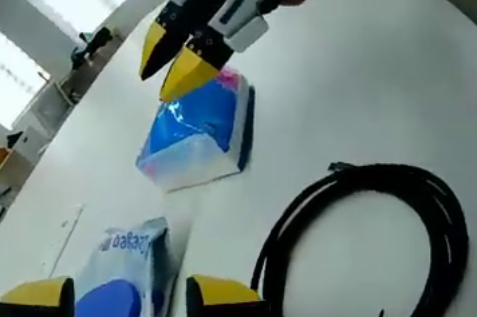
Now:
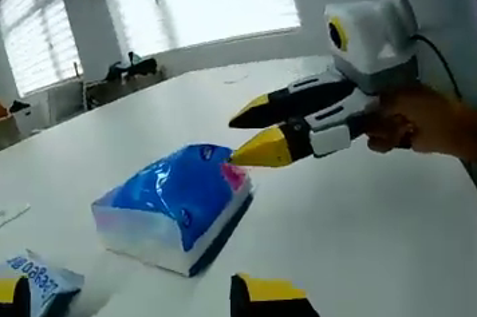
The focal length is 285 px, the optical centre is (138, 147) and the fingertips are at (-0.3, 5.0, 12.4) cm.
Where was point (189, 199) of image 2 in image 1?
[205, 113]
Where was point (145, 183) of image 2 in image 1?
[166, 121]
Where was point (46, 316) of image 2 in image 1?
[154, 263]
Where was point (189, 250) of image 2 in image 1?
[228, 150]
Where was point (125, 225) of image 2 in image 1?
[170, 163]
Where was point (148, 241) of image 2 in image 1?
[194, 164]
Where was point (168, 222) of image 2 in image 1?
[200, 139]
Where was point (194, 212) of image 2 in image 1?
[214, 121]
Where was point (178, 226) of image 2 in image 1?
[210, 136]
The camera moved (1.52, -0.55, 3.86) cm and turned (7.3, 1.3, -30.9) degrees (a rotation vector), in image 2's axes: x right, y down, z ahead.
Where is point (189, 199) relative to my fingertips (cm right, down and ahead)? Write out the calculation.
In image 1: (205, 113)
Lens distortion: small
Corrected for the turn = (205, 113) rotated by (-7.3, -1.3, 30.9) degrees = (197, 185)
Parallax in y = 185 - 199 = -14 px
Pixels from centre = 185 - 147 = 38 px
Depth = (focal length * move down - pixels from centre * move ahead) / parallax = (285 * (-0.55) - 38 * 3.86) / (-14) = (-156.75 - 146.68) / (-14) = -303.43 / (-14) = 21.7 cm
Right of the camera: about 4.0 cm
Down from the camera: about 4.1 cm
From the fingertips = (right, down, depth) - fingertips = (4.0, 4.1, 21.7) - (-0.3, 5.0, 12.4) = (4.3, -0.9, 9.3) cm
Between the fingers? no
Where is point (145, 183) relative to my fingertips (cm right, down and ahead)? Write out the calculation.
In image 1: (166, 121)
Lens distortion: small
Corrected for the turn = (166, 121) rotated by (-7.3, -1.3, 30.9) degrees = (160, 172)
Parallax in x = 160 - 145 = 15 px
Pixels from centre = 160 - 138 = 22 px
Depth = (focal length * move right - pixels from centre * move ahead) / parallax = (285 * 1.52 - 22 * 3.86) / 15 = (433.2 - 84.92) / 15 = 348.28 / 15 = 23.2 cm
Right of the camera = (x - centre x) * depth / focal length = (145 - 138) * 23.2 / 285 = 0.6 cm
Down from the camera = (y - centre y) * depth / focal length = (183 - 147) * 23.2 / 285 = 2.9 cm
From the fingertips = (right, down, depth) - fingertips = (0.6, 2.9, 23.2) - (-0.3, 5.0, 12.4) = (0.9, -2.1, 10.8) cm
Between the fingers? no
